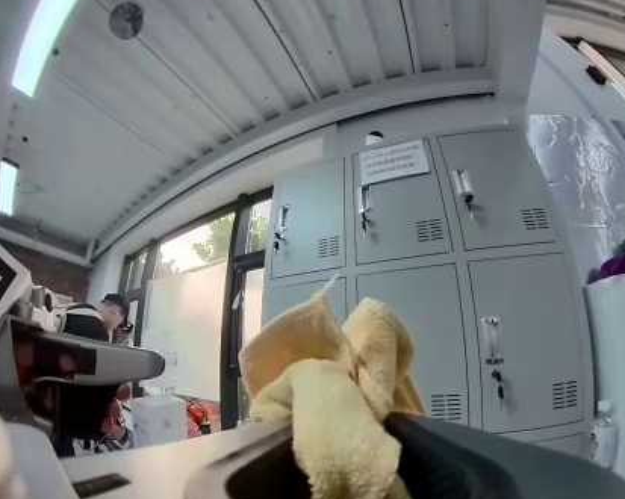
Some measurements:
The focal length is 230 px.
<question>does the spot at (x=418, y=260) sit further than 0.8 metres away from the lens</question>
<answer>nope</answer>
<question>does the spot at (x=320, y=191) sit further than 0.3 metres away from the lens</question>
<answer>yep</answer>
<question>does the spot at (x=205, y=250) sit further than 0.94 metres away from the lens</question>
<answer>yep</answer>
